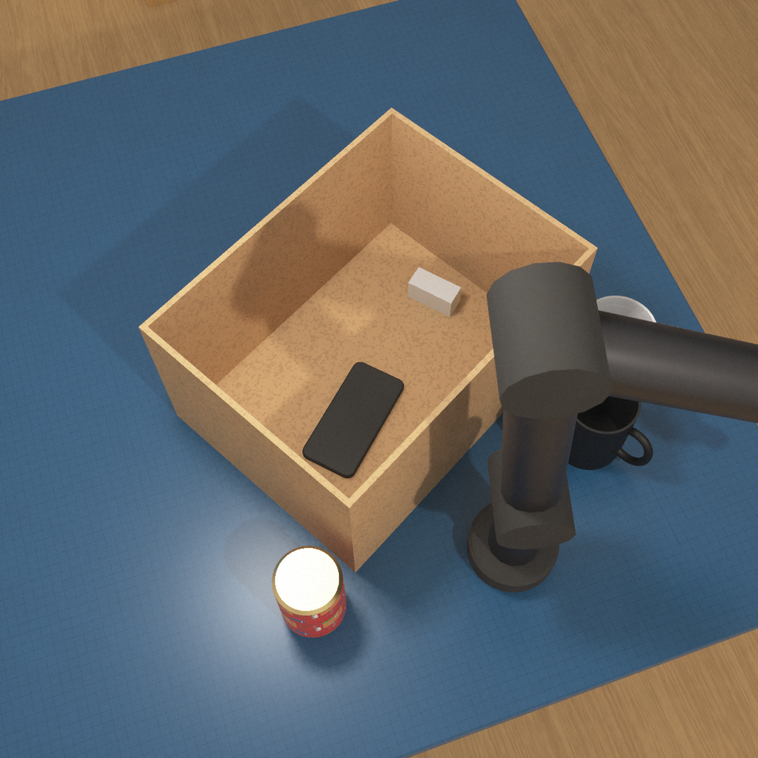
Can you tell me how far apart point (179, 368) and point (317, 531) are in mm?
248

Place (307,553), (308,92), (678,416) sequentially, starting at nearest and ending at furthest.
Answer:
(307,553)
(678,416)
(308,92)

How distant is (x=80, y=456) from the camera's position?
1.216m

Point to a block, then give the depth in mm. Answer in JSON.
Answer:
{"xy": [433, 292], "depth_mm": 1276}

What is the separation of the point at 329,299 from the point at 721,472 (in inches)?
21.14

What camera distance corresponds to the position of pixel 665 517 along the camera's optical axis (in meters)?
1.177

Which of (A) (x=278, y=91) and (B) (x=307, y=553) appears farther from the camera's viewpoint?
(A) (x=278, y=91)

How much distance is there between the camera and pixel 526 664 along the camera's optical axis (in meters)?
1.101

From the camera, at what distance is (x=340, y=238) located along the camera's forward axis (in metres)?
1.274

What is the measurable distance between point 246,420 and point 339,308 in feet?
1.137

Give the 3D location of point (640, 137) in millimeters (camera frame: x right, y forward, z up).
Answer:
(618, 2359, 571)

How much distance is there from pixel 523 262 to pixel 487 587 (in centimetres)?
38.7

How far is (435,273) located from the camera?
4.364ft

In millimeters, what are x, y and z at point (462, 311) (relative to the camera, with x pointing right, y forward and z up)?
(108, 1303, 89)

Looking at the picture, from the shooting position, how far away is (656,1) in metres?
2.562

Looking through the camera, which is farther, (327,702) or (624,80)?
(624,80)

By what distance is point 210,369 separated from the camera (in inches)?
47.94

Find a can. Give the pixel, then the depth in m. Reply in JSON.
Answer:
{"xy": [310, 590], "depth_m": 1.028}

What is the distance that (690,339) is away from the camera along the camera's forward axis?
726 mm
